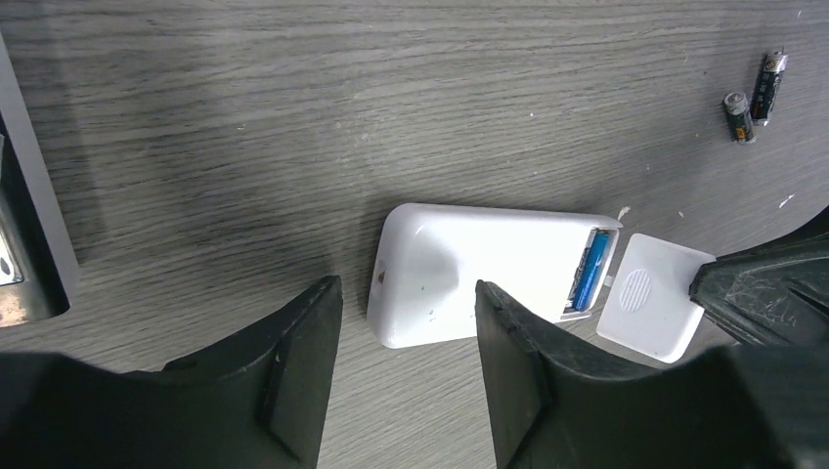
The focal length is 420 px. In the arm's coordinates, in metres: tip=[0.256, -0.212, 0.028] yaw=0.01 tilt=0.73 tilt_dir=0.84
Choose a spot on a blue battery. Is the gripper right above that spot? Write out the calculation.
Blue battery: at (594, 261)
Spot straight below the gripper: (405, 287)
Gap right in the image ≈ 0.111 m
Gap up in the image ≈ -0.016 m, ignoring height (the point only appears above the landing spot because of the viewpoint)
Image right, in the arm's axes = (cos(yaw), sin(yaw)) = (cos(0.01), sin(0.01)) = (1.000, 0.010)
Image up, in the arm's axes = (-sin(yaw), cos(yaw)) = (-0.010, 1.000)
Move = gap right * image right + gap up * image up = 0.111 * (1.000, 0.010) + (-0.016) * (-0.010, 1.000) = (0.111, -0.015) m
Target = tip + move = (0.256, -0.212) + (0.111, -0.015) = (0.367, -0.227) m
Distance to move = sqrt(0.111^2 + (-0.015)^2) = 0.112 m
Lined up (within 0.02 m)? 0.112 >= 0.02, so no
